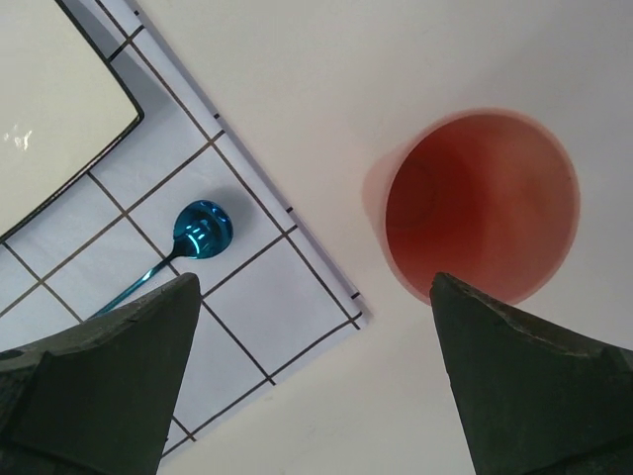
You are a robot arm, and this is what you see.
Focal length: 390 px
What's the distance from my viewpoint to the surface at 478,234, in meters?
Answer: approximately 0.219 m
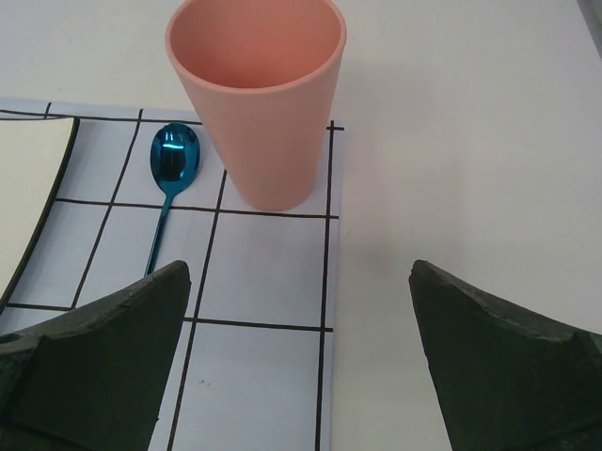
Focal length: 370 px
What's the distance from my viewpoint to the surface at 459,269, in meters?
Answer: approximately 0.255 m
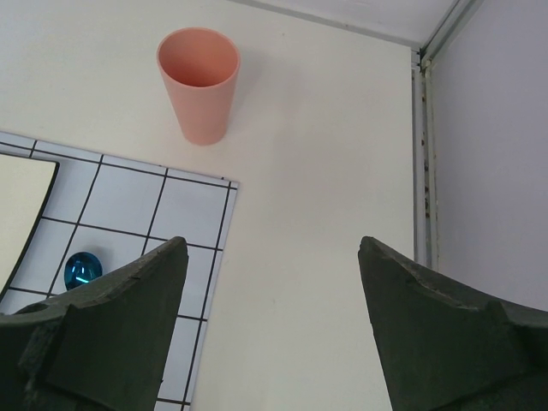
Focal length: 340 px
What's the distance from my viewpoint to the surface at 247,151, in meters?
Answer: approximately 0.468 m
